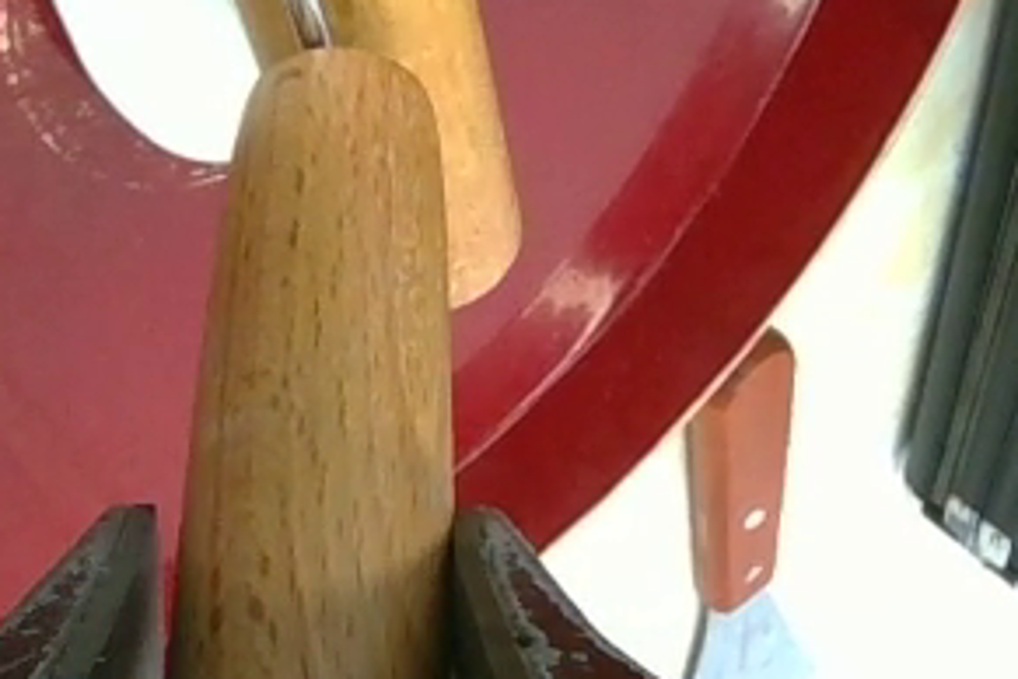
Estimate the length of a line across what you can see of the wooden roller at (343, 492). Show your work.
Actual size ~ 2.5 cm
Endpoints: (188, 485), (454, 497)
Size in the image = sqrt((454 - 188)**2 + (497 - 485)**2) = 266 px
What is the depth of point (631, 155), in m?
0.30
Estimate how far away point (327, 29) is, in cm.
17.6
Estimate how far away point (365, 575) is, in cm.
13.0
